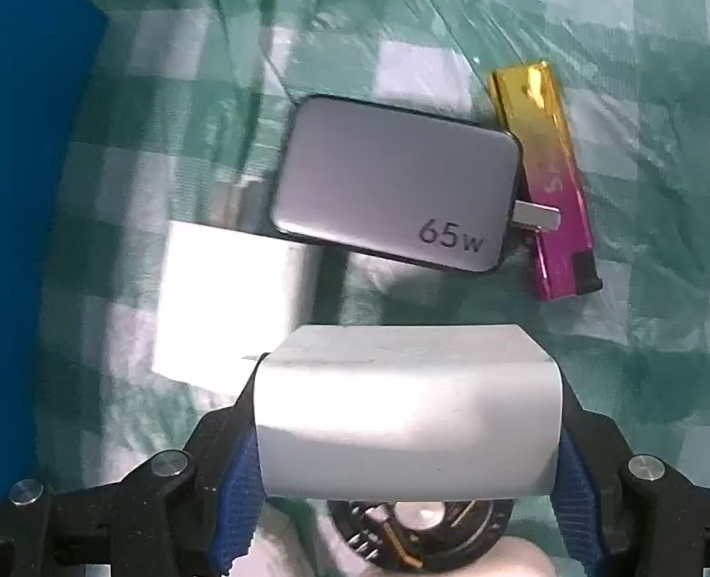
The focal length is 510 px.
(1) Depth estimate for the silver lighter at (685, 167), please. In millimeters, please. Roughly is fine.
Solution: no silver lighter visible
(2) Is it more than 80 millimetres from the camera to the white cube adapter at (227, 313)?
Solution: yes
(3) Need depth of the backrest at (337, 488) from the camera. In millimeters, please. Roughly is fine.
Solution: backrest not visible
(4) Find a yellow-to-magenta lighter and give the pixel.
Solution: (549, 181)
